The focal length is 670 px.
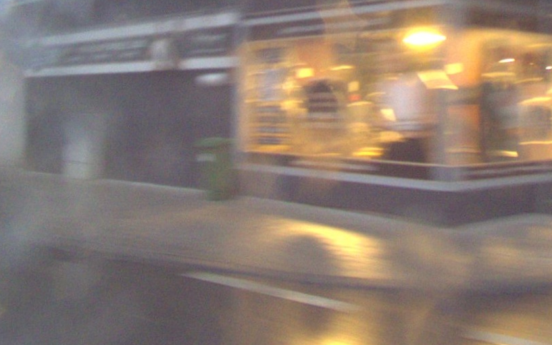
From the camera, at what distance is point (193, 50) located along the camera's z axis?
11585 millimetres

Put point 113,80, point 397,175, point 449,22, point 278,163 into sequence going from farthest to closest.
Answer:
1. point 113,80
2. point 278,163
3. point 397,175
4. point 449,22

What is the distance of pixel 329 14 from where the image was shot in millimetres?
9591

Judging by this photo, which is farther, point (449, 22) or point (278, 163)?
point (278, 163)

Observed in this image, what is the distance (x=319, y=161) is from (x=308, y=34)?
1845 mm

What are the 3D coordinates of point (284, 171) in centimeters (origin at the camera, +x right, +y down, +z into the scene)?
(13, -2, 1041)

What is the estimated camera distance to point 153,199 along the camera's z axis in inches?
433

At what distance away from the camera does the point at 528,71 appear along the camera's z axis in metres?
9.27

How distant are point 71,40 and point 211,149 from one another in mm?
6072

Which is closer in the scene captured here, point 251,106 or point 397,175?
point 397,175

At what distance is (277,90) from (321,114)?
3.47 feet

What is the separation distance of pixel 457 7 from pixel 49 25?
10685mm

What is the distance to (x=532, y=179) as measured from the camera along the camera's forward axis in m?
9.30

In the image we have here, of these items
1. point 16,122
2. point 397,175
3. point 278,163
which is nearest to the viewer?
point 397,175

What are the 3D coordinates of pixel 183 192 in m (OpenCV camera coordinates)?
(-1.55, 0.32, 11.50)

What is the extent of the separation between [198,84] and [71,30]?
467 centimetres

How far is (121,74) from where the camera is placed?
44.7ft

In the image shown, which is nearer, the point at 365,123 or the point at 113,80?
the point at 365,123

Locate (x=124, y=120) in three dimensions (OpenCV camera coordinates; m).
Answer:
(-3.04, -1.03, 13.70)

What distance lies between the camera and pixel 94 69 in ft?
46.2

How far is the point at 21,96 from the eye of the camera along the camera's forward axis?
1849cm

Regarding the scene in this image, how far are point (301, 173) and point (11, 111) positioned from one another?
36.8ft

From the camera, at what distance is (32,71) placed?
16.1m
